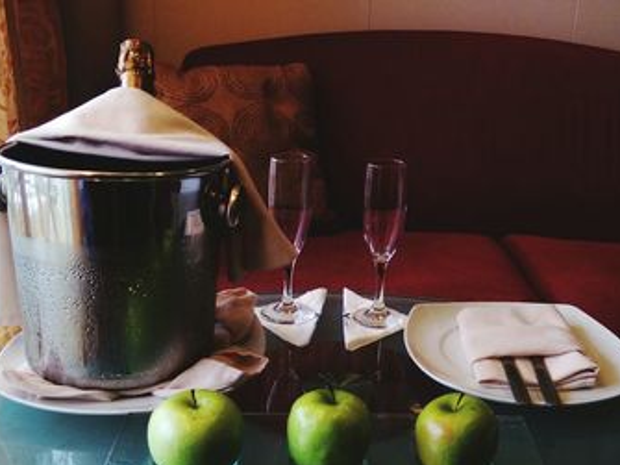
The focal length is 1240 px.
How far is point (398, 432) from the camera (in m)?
1.124
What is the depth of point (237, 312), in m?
1.270
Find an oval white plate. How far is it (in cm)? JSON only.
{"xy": [458, 375], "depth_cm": 122.1}
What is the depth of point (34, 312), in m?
1.097
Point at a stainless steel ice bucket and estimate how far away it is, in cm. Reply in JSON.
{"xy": [111, 260], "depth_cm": 106.1}
